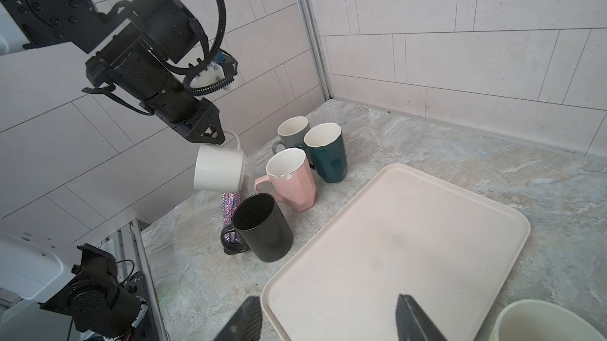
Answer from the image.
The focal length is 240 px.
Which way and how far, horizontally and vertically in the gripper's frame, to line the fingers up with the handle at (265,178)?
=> 12 centimetres left, then 14 centimetres down
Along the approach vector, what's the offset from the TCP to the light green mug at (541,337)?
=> approx. 8 centimetres
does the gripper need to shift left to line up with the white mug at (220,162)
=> yep
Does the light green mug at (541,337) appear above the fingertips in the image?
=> nope
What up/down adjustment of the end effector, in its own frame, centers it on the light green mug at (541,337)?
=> 16 centimetres down
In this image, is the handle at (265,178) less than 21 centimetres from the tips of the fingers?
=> nope
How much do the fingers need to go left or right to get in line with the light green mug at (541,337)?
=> 22 centimetres right
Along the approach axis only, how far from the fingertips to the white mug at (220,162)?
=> approx. 34 centimetres
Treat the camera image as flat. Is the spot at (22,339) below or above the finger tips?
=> below
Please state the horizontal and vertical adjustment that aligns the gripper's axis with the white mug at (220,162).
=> 19 centimetres left, then 9 centimetres down
